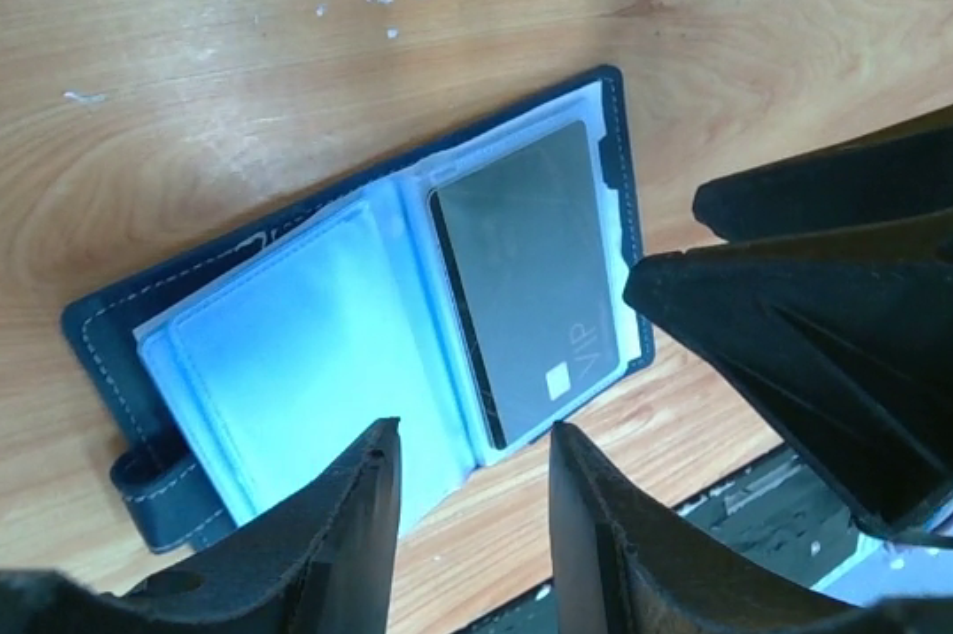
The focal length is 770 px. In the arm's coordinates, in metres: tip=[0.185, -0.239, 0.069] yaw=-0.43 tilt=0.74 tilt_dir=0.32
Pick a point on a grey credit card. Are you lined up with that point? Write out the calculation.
Grey credit card: at (514, 213)
Where the gripper would land if lowered straight down: (358, 345)
Offset right in the image: about 0.049 m
Offset up in the image: about 0.026 m
Image right, in the arm's axes = (cos(yaw), sin(yaw)) = (cos(-0.43), sin(-0.43)) = (0.909, -0.417)
Image up, in the arm's axes = (-sin(yaw), cos(yaw)) = (0.417, 0.909)
Move = offset right * image right + offset up * image up = 0.049 * (0.909, -0.417) + 0.026 * (0.417, 0.909) = (0.055, 0.003) m
Goal = tip + move = (0.185, -0.239) + (0.055, 0.003) = (0.240, -0.236) m
Length of the move = sqrt(0.055^2 + 0.003^2) = 0.055 m
Lined up (within 0.02 m)? 0.055 >= 0.02, so no
